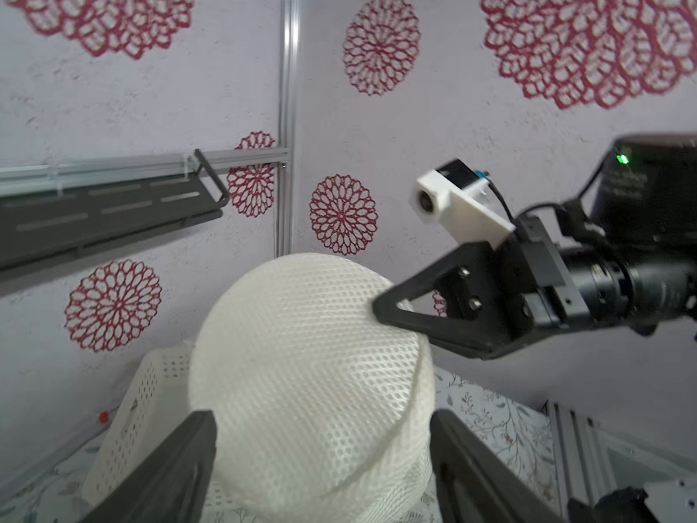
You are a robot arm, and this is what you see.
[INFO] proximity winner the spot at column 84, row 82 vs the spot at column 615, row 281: the spot at column 615, row 281
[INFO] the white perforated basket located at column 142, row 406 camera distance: 47.6 centimetres
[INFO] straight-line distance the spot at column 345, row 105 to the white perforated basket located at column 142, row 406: 71.4 centimetres
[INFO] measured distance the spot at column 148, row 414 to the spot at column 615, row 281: 63.3 centimetres
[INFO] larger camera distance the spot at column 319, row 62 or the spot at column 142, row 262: the spot at column 319, row 62
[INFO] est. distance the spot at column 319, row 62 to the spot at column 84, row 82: 48.5 centimetres
